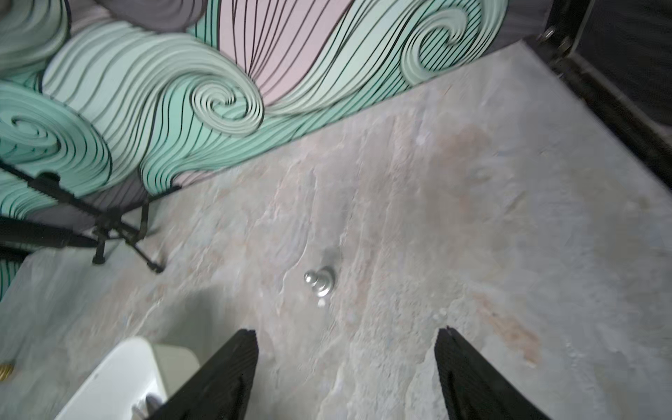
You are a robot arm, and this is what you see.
Operator: For the silver pawn, the stationary target, which direction must the box at column 120, row 374 be moved horizontally in the image?
1) right 2) left
Robot: 1
Operator: In the image, to move the box at column 120, row 374 to the silver pawn, is the direction down or up?
1) down 2) up
Robot: 2
